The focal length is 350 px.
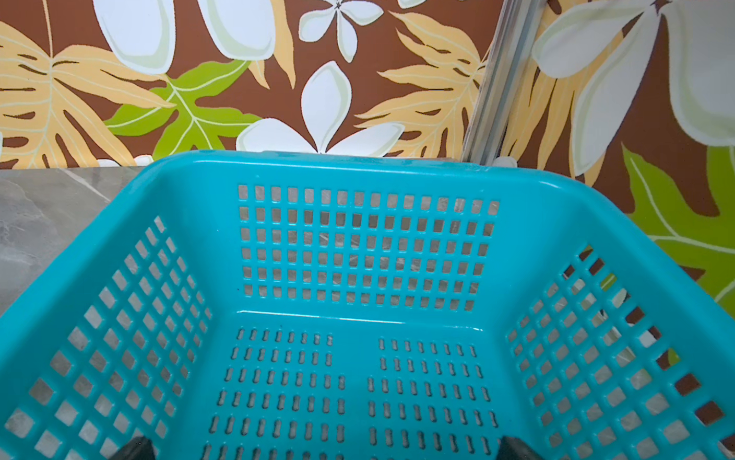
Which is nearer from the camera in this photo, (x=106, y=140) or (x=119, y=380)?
(x=119, y=380)

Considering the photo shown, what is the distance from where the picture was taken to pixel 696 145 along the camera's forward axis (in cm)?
29.2

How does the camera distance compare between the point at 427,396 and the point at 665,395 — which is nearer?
the point at 665,395

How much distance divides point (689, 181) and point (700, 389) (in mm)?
210

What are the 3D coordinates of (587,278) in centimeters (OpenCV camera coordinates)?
(11.3, 2.5, 19.9)

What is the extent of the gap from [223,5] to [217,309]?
316mm

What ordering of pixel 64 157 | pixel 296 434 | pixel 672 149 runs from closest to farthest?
pixel 296 434 → pixel 672 149 → pixel 64 157

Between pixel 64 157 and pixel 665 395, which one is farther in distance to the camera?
pixel 64 157

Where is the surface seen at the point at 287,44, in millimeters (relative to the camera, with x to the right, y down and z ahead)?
(-96, -199, 414)

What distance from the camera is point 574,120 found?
402 mm

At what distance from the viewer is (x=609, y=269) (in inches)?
7.51

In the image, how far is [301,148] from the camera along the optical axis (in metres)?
0.484

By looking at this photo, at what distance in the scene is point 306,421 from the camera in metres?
0.191

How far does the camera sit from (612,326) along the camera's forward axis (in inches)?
7.11

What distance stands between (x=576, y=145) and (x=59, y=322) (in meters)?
0.447

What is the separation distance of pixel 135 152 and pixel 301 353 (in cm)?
36.8

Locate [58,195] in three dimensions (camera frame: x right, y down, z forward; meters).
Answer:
(-0.330, -0.035, 0.338)

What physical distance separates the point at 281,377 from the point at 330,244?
8.5 cm

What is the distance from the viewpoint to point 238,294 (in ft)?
0.799

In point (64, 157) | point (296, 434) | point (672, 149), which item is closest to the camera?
point (296, 434)

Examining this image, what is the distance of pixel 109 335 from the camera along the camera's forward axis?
0.568 ft

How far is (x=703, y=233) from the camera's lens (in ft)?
0.942

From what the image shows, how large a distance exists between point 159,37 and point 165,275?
31.8cm
